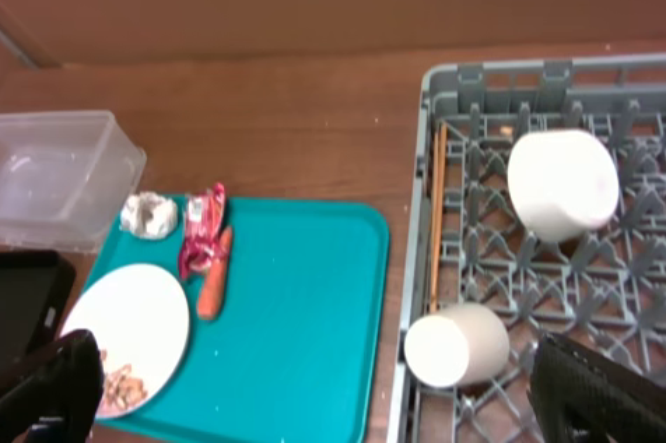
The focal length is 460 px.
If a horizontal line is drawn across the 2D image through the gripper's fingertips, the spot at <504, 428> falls below it.
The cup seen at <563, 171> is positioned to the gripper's right.
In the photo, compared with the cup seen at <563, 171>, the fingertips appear lower.
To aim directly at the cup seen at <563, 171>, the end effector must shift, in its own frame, down.
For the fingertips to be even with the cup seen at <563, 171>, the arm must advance 324 millimetres.
